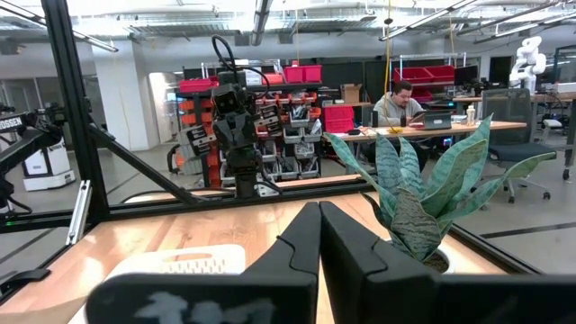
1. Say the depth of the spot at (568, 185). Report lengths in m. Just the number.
2.96
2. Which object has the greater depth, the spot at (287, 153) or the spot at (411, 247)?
spot at (287, 153)
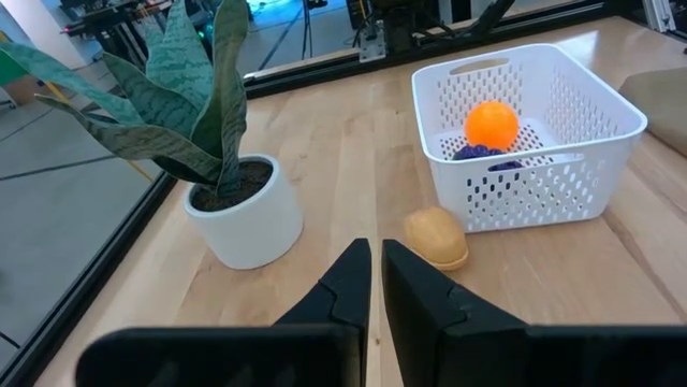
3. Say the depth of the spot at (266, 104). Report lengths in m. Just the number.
0.66
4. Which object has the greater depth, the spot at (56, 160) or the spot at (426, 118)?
spot at (56, 160)
